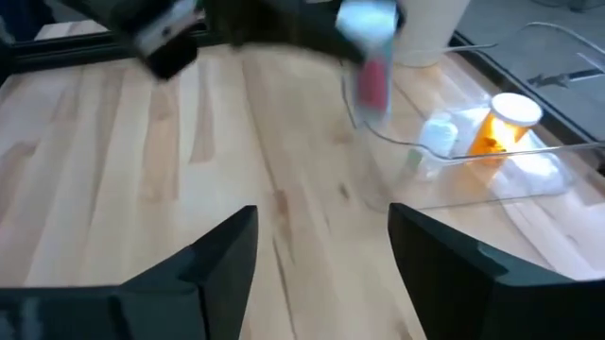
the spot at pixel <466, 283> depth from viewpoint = 2.6 in
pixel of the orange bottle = <500, 123>
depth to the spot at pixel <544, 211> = 11.9 in
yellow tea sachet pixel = yellow tea sachet not visible
